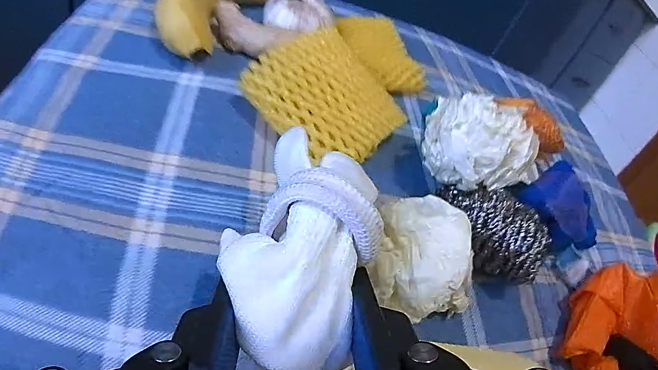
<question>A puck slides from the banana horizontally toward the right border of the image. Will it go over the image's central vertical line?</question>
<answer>yes</answer>
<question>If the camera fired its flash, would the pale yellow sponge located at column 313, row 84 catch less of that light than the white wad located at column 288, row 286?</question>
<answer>yes</answer>
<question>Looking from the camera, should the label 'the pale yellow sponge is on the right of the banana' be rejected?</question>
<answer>no</answer>
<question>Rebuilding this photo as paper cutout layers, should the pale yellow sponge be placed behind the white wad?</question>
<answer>yes</answer>
